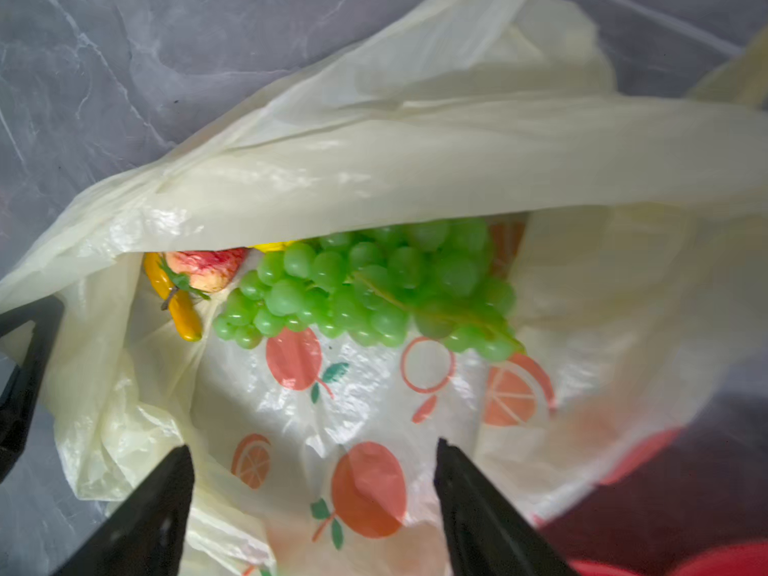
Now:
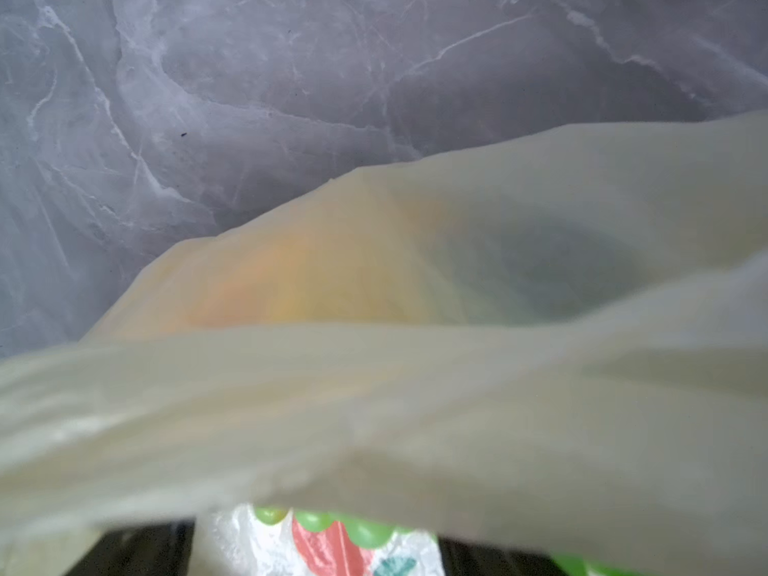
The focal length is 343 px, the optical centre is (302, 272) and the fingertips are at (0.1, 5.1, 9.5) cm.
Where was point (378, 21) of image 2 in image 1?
out of view
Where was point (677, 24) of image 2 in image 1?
out of view
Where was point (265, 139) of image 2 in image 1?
[229, 92]
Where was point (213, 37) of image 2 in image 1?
[189, 29]
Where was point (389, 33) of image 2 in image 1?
out of view
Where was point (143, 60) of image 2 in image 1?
[146, 56]
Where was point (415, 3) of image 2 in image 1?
out of view
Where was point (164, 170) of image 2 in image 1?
[165, 129]
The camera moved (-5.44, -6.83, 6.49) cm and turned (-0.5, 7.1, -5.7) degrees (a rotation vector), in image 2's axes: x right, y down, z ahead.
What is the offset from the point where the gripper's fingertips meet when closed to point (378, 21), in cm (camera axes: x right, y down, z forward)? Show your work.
Same point in image 1: out of view, so can't triangulate
Estimated depth ≈ 17.3 cm
Right of the camera ≈ 3.8 cm
Down from the camera ≈ -11.8 cm
From the fingertips = (right, down, depth) - fingertips = (3.8, -11.8, 17.3) - (0.1, 5.1, 9.5) = (3.7, -16.9, 7.8) cm
Would closing now pinch that exact spot? no
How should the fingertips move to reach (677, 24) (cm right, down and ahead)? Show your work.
Same point in image 1: out of view, so can't triangulate
Estimated depth ≈ 14.3 cm
Right of the camera ≈ 15.7 cm
Down from the camera ≈ -9.7 cm
From the fingertips = (right, down, depth) - fingertips = (15.7, -9.7, 14.3) - (0.1, 5.1, 9.5) = (15.6, -14.8, 4.8) cm
Would closing now pinch that exact spot? no
